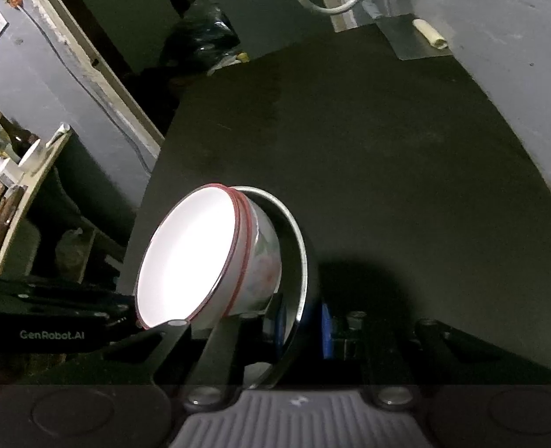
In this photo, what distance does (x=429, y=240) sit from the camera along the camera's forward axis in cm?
24.3

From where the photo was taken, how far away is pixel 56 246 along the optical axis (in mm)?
1101

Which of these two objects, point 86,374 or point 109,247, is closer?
point 86,374

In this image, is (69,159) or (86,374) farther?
(69,159)

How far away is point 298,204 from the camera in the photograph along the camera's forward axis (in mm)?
323

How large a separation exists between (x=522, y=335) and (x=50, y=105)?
4.224 feet

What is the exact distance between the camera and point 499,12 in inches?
7.84

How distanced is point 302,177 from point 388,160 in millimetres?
93

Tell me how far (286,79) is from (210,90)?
17.2cm

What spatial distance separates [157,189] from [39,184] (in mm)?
696

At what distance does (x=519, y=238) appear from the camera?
0.675 ft

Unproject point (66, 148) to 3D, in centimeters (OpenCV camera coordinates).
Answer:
(-79.2, -27.7, 102.1)

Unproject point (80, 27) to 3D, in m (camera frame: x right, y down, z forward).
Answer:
(-0.620, -0.599, 0.734)

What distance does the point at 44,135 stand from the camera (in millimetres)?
967

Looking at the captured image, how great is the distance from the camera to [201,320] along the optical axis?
123 millimetres

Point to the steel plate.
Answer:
(303, 265)

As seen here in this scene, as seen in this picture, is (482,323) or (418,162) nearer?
(482,323)

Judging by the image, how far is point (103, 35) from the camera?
2.732 feet
